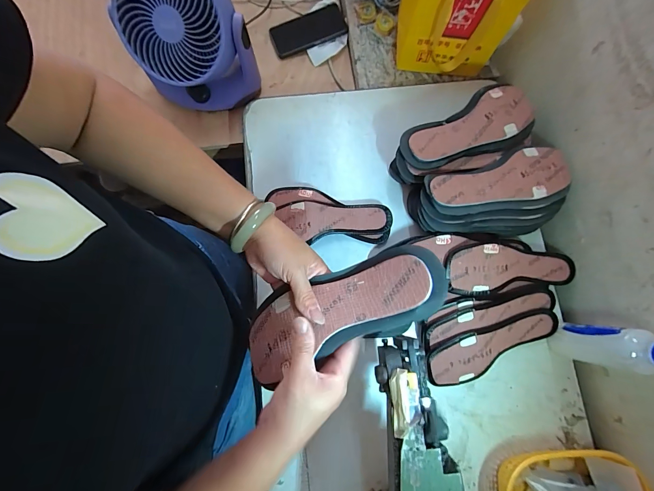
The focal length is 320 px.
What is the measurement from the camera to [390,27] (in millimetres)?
661

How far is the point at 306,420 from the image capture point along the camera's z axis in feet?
0.932

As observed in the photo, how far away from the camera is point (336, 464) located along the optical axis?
49.0 cm

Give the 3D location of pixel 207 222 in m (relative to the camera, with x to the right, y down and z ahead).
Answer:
(-0.130, -0.025, 0.342)

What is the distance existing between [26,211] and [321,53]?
0.682m

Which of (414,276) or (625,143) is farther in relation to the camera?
(625,143)

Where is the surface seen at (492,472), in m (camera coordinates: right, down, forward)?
(0.256, 0.352, 0.488)

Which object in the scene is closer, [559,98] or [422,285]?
[422,285]

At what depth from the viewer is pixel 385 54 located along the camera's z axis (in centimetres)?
65.4

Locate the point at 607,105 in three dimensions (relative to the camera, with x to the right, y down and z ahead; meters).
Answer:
(0.397, -0.198, 0.446)

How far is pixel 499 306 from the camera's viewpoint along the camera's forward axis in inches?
19.54

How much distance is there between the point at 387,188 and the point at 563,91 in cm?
31.4

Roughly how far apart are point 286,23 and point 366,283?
65.2cm

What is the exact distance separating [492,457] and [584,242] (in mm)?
369

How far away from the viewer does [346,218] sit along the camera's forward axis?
54.1 centimetres

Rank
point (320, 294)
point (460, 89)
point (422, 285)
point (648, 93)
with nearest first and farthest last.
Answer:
1. point (422, 285)
2. point (320, 294)
3. point (648, 93)
4. point (460, 89)

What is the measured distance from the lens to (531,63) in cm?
57.2

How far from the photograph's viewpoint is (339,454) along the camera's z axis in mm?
494

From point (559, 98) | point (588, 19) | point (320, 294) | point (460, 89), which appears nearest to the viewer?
point (320, 294)

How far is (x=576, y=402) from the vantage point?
0.511 m

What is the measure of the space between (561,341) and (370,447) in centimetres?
34.4

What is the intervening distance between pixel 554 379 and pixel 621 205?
0.947 ft

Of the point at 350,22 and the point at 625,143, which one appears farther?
the point at 350,22
